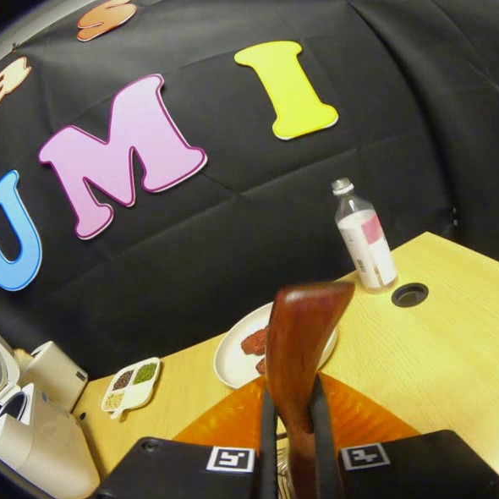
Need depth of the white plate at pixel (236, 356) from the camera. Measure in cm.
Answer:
It's 40.5 centimetres away.
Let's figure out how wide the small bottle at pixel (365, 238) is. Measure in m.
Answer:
About 0.058 metres.
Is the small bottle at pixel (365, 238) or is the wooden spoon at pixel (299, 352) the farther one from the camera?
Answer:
The small bottle is the more distant one.
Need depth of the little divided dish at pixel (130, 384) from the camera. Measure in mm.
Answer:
It's roughly 427 millimetres from the lens.
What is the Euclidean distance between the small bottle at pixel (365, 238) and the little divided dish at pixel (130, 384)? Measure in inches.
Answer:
My estimate is 21.4 inches.
